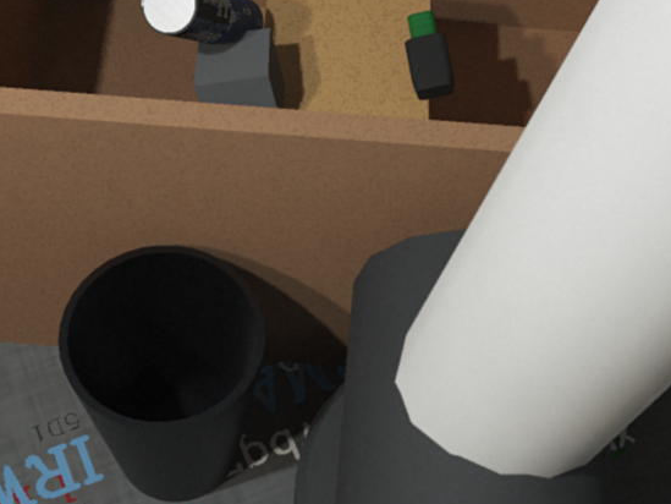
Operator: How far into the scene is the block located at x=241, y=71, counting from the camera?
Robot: 47.9 cm.
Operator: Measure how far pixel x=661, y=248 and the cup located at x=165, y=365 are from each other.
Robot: 29.0 cm.
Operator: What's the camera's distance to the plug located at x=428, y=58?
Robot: 50.8 cm.
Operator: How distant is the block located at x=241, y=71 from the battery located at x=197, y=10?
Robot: 3.6 cm.
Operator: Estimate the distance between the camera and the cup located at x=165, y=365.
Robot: 52.4 cm.
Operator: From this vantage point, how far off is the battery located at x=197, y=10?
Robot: 44.9 cm.
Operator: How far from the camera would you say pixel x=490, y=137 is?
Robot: 41.2 cm.
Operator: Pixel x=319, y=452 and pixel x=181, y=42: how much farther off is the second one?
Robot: 13.3 cm.
